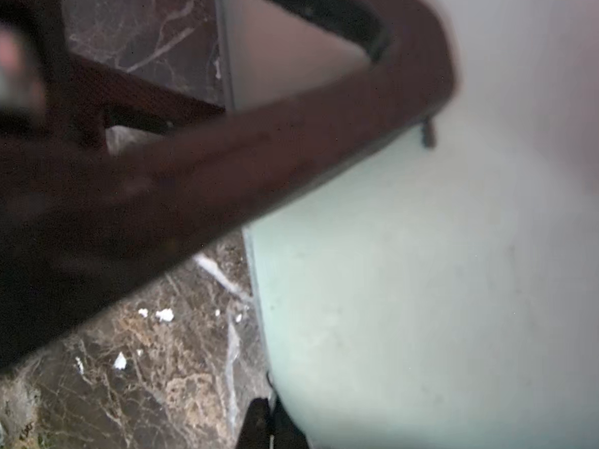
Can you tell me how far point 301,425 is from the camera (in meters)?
0.091

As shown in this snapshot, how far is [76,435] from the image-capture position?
147 mm

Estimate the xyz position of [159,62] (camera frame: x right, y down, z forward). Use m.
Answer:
(-0.064, -0.068, 0.148)

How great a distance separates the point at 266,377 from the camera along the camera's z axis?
118 mm

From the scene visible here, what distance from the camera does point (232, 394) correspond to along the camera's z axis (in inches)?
4.82

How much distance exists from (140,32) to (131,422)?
0.162 metres

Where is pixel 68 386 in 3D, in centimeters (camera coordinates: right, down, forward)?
(-10.8, 7.0, 15.1)

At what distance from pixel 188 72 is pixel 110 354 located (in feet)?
0.391

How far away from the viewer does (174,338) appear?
13.3cm

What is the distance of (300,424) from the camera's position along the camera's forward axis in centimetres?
9.1

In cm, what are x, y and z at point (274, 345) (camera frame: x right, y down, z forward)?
(-0.7, 3.0, 9.1)

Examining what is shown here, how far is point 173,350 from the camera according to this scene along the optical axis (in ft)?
0.434

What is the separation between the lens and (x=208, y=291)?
12.9 centimetres

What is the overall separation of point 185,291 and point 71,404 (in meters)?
0.081

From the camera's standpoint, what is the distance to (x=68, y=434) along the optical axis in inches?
5.87
